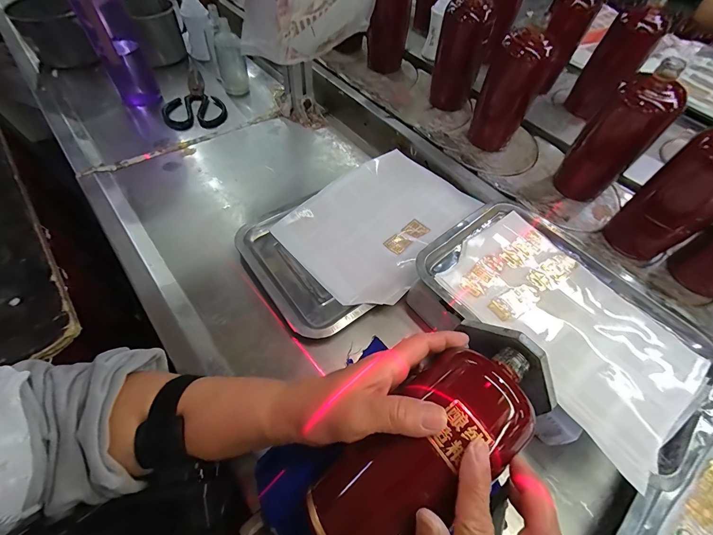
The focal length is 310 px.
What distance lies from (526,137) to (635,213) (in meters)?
0.24

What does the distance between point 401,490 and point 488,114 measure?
0.55 metres

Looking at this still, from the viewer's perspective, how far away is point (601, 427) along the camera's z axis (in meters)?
0.28

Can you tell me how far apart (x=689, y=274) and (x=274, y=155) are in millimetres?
642

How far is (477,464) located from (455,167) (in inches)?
17.67

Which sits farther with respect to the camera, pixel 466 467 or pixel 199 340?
pixel 199 340

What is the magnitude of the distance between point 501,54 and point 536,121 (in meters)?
0.19

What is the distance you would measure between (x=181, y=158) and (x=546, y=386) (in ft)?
1.95

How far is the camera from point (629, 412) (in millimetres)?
302

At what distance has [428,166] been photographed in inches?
21.10

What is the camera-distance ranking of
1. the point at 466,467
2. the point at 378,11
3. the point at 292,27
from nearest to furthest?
the point at 466,467 → the point at 292,27 → the point at 378,11

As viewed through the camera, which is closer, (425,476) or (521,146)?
(425,476)

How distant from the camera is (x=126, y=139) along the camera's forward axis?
776 mm

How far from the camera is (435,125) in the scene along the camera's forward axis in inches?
23.05

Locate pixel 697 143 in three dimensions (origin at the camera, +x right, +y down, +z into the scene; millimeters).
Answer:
(384, -140, 355)

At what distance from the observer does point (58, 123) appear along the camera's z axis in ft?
2.58

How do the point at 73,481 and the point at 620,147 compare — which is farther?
the point at 620,147

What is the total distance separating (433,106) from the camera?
0.62 meters

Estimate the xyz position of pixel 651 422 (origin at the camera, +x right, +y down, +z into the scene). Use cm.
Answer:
(27.8, 14.6, 29.7)

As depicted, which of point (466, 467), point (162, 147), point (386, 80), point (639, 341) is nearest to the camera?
point (466, 467)

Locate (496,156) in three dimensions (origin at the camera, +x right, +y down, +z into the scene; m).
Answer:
(0.249, -0.197, 0.561)

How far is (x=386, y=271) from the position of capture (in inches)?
17.01

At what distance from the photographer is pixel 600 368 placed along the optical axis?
12.94 inches
